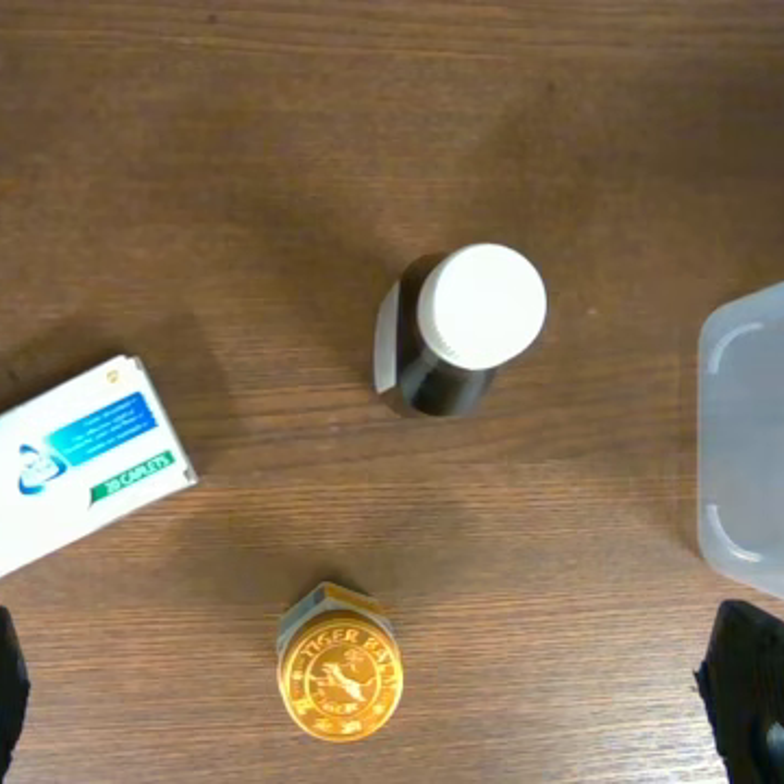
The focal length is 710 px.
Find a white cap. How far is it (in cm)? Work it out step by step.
Position in the image: (482, 305)
Edges: (435, 352), (526, 261)
Span in pixels = √((526 - 435)² + (352 - 261)²) = 129 px
True span ≈ 3.2 cm
Distance = focal length × true span / span in pixels = 710 × 3.2 / 129 = 17.6 cm
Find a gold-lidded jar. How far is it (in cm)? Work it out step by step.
Position in the image: (336, 643)
Edges: (280, 665), (400, 658)
Span in pixels = √((400 - 280)² + (665 - 658)²) = 120 px
True span ≈ 3.8 cm
Distance = focal length × true span / span in pixels = 710 × 3.8 / 120 = 22.5 cm
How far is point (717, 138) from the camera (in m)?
0.308
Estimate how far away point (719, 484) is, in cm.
29.2
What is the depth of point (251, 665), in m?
0.272
